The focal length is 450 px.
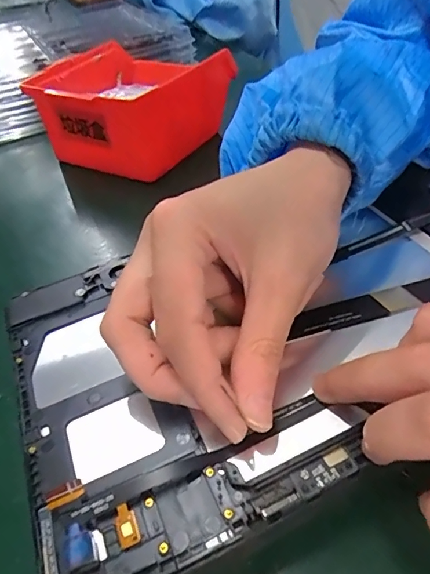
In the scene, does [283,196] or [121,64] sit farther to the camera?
[121,64]

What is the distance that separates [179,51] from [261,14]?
0.783 feet

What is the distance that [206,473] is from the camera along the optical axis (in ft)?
0.495

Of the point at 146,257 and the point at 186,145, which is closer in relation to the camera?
the point at 146,257

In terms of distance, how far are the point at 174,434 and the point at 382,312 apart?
10.2cm

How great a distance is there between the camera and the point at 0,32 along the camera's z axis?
2.762ft

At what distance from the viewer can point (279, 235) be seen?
16.8 cm

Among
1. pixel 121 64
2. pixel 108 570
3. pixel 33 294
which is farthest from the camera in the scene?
pixel 121 64

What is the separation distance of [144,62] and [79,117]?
0.138 m

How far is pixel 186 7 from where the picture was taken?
1.999 feet

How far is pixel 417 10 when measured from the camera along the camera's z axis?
27.4cm

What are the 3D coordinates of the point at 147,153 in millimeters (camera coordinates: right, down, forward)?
(-51, -100, 339)

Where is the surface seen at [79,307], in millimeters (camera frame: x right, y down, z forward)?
(-67, 10, 223)

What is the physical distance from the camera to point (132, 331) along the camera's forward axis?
0.546ft

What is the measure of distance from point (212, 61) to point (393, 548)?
33.9cm

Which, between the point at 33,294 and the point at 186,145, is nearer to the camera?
the point at 33,294

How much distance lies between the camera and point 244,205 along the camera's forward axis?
167 millimetres

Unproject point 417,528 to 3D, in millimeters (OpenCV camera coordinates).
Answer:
(68, 81, 151)

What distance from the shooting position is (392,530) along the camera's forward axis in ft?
0.498

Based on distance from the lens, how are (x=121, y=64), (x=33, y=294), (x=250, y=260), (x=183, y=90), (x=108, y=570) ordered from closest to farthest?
(x=108, y=570) → (x=250, y=260) → (x=33, y=294) → (x=183, y=90) → (x=121, y=64)

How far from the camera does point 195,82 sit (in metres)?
0.346

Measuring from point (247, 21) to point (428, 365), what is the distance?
615 mm

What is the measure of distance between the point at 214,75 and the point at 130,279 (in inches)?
10.02
